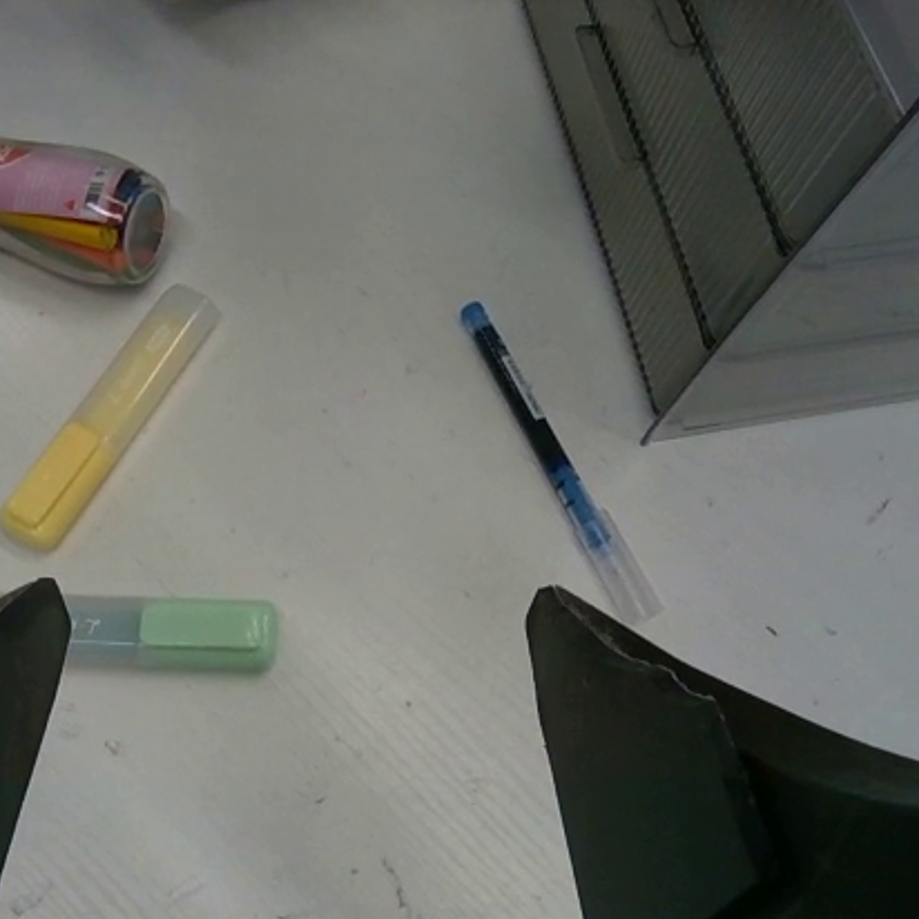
> With fingertips that can travel 31 cm in a straight line, would the gripper manage to reach the green highlighter @ [166, 627]?
yes
> Is the gap between the gripper fingertips and the yellow highlighter @ [112, 416] larger than 8.3 cm, measured in a straight line?
yes
